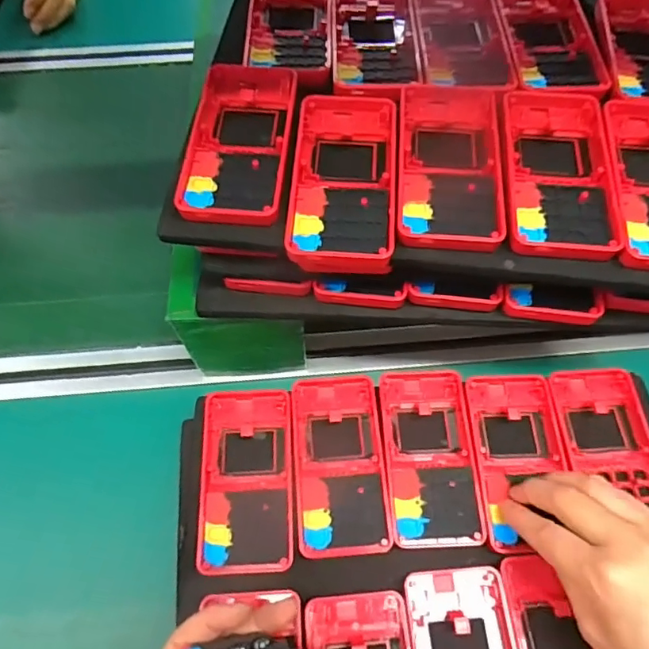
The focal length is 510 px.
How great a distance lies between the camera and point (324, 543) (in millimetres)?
334

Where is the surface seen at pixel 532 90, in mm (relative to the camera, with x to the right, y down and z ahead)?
(140, -157, 342)

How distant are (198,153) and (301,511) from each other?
243 mm

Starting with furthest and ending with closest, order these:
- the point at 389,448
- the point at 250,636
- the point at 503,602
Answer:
1. the point at 389,448
2. the point at 503,602
3. the point at 250,636

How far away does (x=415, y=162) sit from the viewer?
32.0 cm

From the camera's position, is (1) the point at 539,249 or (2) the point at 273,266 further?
(2) the point at 273,266

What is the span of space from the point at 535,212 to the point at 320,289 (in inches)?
5.49

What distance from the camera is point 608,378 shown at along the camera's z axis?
38.6 centimetres

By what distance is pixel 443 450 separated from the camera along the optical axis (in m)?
0.369

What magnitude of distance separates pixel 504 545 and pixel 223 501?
7.37 inches

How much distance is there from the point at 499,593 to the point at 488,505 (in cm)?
5.2

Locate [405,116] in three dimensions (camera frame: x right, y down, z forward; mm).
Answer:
(54, -138, 339)

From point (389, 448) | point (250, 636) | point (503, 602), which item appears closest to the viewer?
point (250, 636)

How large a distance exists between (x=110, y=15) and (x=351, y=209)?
87.7cm

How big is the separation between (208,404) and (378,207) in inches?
7.35

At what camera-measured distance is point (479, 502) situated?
1.122 feet

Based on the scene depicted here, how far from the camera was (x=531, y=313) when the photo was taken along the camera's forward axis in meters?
0.330

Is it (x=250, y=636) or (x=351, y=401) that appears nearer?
(x=250, y=636)

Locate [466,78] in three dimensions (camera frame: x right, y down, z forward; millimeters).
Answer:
(100, -174, 362)

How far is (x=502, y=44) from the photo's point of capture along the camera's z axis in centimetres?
37.2

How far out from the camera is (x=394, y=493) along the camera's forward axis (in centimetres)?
34.7

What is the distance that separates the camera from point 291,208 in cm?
30.3

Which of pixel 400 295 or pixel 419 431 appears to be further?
pixel 419 431
